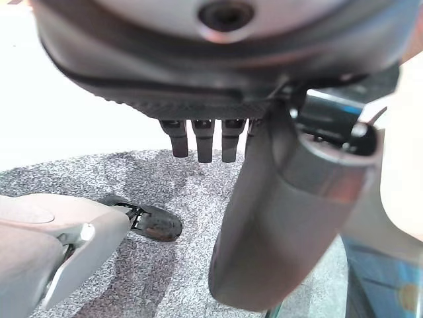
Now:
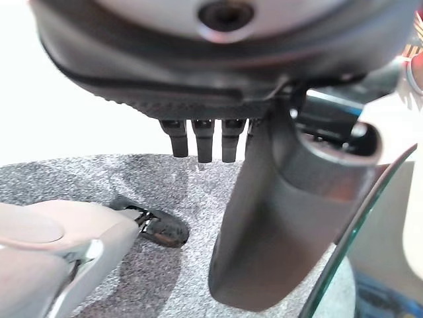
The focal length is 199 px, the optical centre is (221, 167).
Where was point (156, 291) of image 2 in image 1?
[155, 285]
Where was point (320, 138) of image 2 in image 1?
on the gripper
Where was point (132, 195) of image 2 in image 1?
[120, 193]
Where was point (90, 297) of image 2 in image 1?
[88, 298]
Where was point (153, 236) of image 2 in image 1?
[145, 232]
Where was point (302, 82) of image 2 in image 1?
on the gripper
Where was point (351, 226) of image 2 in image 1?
hidden
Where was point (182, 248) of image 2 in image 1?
[176, 240]
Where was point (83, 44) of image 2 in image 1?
on the gripper
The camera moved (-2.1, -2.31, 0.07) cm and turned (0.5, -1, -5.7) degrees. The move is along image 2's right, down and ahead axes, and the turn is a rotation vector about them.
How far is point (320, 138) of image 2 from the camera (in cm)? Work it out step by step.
In image 1: it moves with the camera, so can't triangulate
Depth ≈ 5.3 cm
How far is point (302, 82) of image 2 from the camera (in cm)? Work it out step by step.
In image 1: it moves with the camera, so can't triangulate
Depth ≈ 5.2 cm
